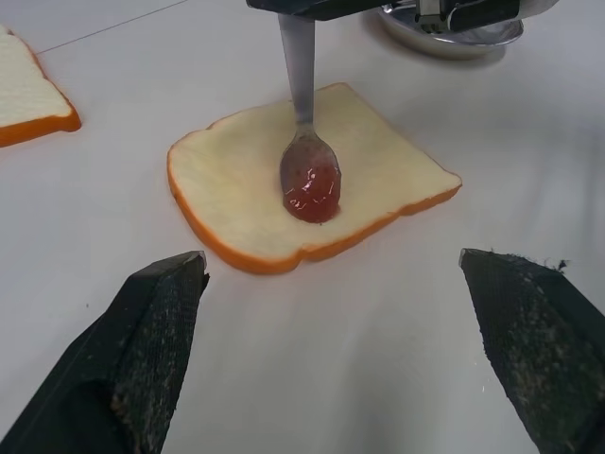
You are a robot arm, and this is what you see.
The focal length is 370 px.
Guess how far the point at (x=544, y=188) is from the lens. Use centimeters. 22.4 centimeters
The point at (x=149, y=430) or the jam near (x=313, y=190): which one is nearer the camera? the point at (x=149, y=430)
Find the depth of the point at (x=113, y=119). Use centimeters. 22.1 centimeters
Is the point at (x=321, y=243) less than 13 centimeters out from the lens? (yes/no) no
